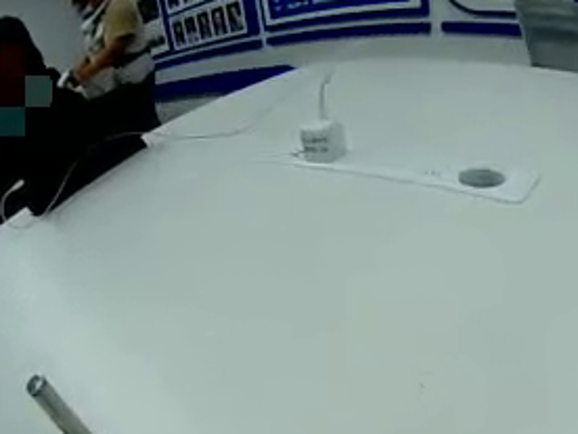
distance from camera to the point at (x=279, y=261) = 31.3 cm
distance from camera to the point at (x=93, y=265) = 39.4 cm
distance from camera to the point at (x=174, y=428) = 20.2 cm
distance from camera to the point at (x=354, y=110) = 63.1 cm
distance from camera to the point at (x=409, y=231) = 30.7 cm
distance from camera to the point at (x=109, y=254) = 40.3 cm
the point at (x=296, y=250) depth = 32.1 cm
